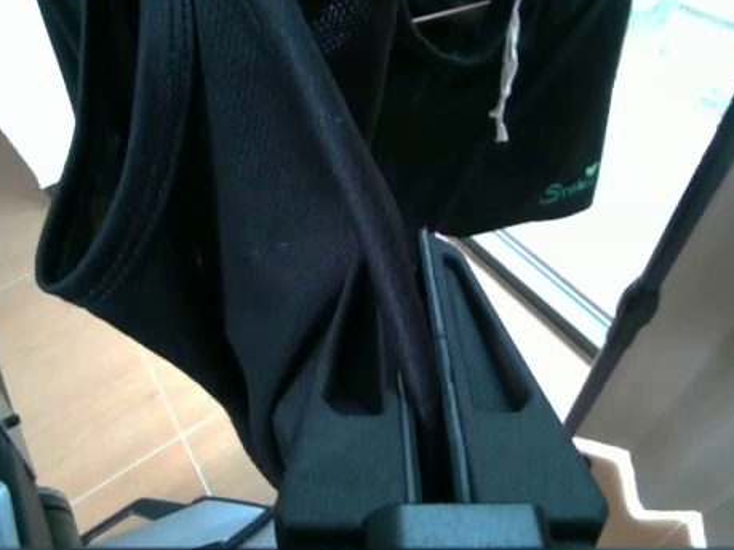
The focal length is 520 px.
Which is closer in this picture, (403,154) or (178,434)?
(403,154)

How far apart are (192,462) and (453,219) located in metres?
0.90

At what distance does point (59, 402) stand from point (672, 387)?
142.9 cm

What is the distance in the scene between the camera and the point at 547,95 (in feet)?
2.03

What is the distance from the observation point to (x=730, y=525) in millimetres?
968

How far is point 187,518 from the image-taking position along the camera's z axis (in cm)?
93.5

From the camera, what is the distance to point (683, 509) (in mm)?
1077

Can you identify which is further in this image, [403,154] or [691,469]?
[691,469]

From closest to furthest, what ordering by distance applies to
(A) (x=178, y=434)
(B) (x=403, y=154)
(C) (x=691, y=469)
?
1. (B) (x=403, y=154)
2. (C) (x=691, y=469)
3. (A) (x=178, y=434)

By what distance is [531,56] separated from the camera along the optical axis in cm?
56.8

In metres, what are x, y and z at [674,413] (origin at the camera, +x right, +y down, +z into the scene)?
(0.570, 0.257, 0.951)

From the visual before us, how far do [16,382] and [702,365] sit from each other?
160.6 centimetres

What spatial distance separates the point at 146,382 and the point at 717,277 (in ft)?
4.24

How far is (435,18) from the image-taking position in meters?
0.49

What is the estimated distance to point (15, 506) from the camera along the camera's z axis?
0.36 metres

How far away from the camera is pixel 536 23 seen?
1.758ft

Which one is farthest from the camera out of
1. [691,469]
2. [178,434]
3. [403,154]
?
[178,434]

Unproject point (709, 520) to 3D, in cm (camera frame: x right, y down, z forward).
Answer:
(68.2, 49.0, 101.5)

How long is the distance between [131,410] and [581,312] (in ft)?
4.01

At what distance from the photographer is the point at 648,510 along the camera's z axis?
1.13 m

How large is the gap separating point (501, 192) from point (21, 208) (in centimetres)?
182.5

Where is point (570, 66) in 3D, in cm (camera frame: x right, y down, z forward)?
(23.6, -24.3, 59.5)
